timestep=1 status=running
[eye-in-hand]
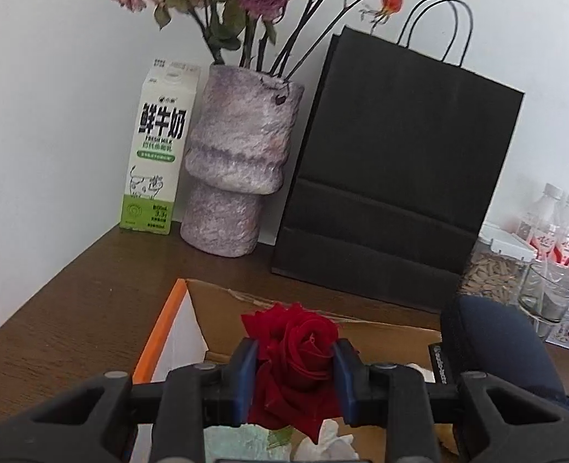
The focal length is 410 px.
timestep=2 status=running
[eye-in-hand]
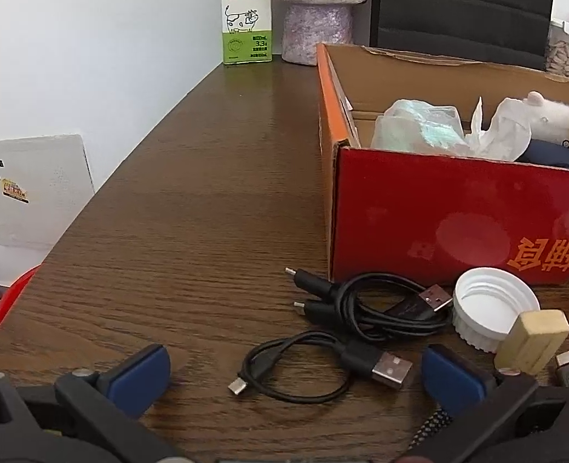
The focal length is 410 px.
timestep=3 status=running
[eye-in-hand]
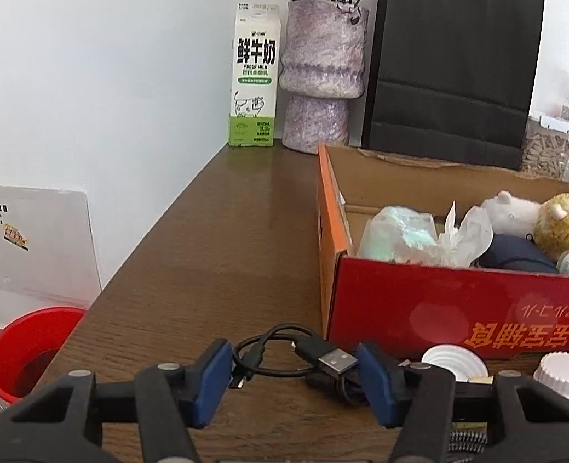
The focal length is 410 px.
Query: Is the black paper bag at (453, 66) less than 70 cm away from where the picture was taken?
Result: Yep
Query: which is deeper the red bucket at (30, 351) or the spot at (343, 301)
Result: red bucket at (30, 351)
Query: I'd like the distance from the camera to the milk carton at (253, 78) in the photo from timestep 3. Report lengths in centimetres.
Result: 60.8
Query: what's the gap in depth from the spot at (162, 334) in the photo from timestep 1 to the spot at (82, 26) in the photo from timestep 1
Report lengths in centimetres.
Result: 31.0
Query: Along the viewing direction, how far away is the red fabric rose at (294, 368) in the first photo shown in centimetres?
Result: 13.4
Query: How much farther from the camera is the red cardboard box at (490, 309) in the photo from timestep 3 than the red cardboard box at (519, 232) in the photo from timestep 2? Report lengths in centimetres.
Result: 5.1
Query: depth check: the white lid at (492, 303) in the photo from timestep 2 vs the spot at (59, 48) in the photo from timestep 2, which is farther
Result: spot at (59, 48) in the photo from timestep 2
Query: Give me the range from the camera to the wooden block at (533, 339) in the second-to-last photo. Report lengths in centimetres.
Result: 12.7
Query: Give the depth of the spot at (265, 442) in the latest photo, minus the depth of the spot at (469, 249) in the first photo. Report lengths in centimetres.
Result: -32.7
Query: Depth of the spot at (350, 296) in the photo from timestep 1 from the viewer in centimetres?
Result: 53.0
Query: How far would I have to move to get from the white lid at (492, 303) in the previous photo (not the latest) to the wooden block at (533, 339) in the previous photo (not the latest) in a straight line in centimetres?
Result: 3.4
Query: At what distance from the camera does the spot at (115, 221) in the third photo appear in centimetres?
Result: 86.8
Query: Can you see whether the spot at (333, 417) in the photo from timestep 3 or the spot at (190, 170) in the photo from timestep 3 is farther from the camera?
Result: spot at (190, 170) in the photo from timestep 3
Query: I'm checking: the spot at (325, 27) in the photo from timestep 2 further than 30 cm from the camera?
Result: Yep
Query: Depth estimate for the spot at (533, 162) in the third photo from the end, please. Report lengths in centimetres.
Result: 58.0
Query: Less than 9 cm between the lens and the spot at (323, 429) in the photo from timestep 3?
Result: Nope
